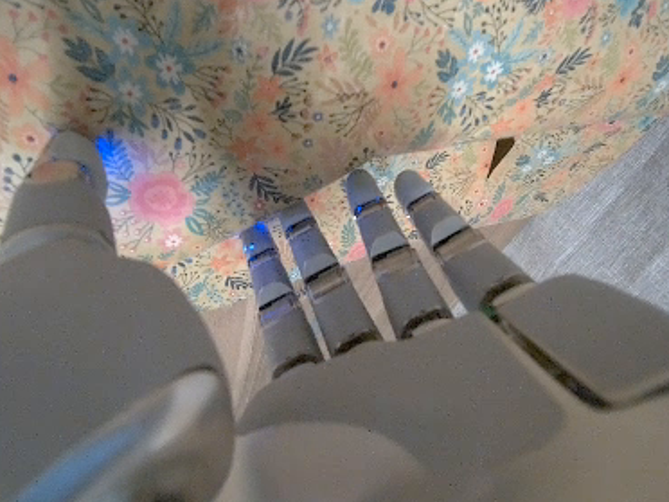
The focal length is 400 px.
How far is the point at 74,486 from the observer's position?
3.7 cm

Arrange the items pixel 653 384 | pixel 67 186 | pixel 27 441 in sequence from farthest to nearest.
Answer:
1. pixel 67 186
2. pixel 653 384
3. pixel 27 441

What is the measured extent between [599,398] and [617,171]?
0.411 meters

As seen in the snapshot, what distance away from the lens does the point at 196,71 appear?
11.1cm

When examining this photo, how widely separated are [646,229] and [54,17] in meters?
0.452

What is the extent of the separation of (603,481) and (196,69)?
11.8 centimetres

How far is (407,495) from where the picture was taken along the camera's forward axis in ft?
0.175

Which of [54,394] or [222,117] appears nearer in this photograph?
[54,394]

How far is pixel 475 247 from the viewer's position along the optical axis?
0.357 ft

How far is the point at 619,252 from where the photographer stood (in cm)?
40.3

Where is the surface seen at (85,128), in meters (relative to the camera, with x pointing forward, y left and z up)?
(0.108, 0.071, 0.032)

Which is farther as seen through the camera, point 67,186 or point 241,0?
point 241,0

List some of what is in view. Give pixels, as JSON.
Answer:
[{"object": "paper", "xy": [283, 17]}]

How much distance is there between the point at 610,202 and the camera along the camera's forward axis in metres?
0.401

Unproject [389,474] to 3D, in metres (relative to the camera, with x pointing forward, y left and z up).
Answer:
(0.055, -0.007, -0.028)

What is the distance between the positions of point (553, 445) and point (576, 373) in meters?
0.013

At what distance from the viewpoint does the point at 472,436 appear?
0.059 metres

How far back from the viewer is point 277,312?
116mm
